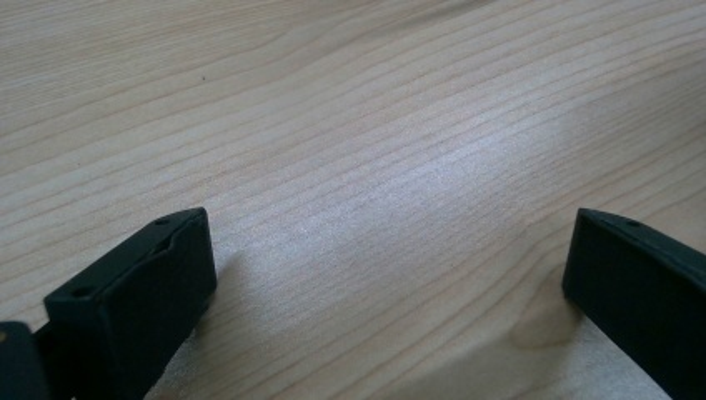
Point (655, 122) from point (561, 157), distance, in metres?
Somewhere around 0.038 m.
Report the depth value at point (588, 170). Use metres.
Maybe 0.113 m.
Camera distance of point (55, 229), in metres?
0.105 m, roughly.
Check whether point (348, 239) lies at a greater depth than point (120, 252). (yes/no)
yes
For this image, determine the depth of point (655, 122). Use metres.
Estimated at 0.122 m.
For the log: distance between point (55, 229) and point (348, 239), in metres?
That's roughly 0.086 m.
